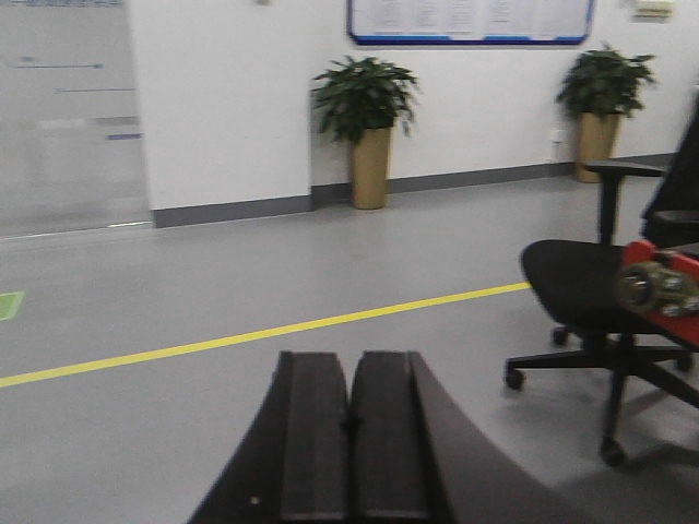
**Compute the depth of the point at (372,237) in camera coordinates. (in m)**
3.01m.

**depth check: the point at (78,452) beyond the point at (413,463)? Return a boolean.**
True

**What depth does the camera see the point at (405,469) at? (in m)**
0.08m.

